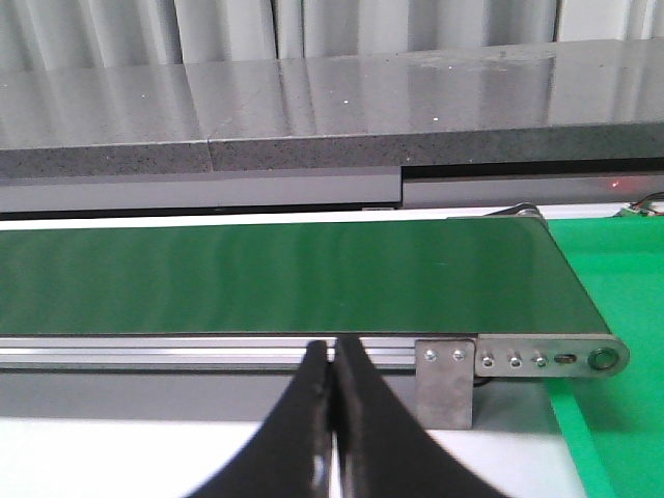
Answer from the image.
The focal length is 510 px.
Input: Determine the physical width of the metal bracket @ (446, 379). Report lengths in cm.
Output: 3.4 cm
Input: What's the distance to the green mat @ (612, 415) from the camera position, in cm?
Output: 31.9 cm
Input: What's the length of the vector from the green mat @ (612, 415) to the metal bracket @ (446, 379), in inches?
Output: 4.3 in
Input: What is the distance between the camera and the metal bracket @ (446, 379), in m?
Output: 0.304 m
